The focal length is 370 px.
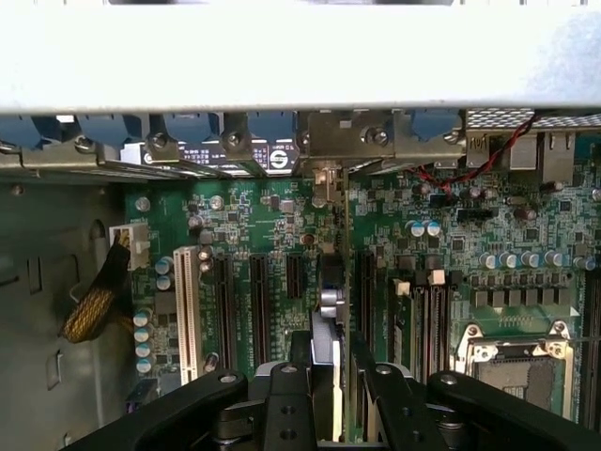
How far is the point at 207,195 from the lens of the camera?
21.0 centimetres

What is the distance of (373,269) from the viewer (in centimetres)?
21.1

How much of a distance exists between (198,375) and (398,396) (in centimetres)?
15.1

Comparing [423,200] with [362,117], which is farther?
[423,200]

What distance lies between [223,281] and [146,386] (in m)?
0.076

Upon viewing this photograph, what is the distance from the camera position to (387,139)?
4.10 inches

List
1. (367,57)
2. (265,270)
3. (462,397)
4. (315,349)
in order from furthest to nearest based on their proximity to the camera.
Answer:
(265,270) → (315,349) → (462,397) → (367,57)

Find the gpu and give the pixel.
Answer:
[345, 283]

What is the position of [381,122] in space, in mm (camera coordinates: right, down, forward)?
(23, -30, 104)

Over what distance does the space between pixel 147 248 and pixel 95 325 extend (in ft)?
0.220

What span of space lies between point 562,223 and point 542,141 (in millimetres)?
64

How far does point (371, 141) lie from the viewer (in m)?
0.104

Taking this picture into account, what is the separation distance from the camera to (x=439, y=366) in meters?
0.223

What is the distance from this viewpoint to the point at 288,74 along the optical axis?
6.0 centimetres

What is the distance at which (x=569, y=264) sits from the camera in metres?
0.224

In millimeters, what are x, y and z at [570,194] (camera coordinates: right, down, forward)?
(163, -22, 220)

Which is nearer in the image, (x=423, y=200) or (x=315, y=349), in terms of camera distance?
(x=315, y=349)

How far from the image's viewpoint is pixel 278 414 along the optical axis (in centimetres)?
8.1
